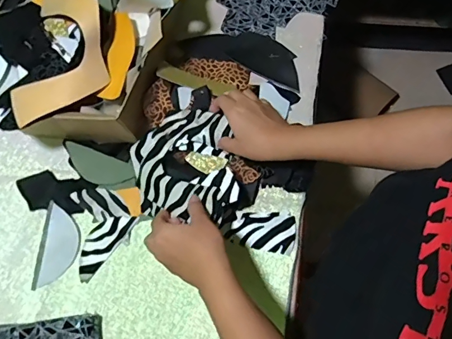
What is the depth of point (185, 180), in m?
0.552
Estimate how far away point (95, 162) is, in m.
0.601
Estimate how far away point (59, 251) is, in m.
0.571
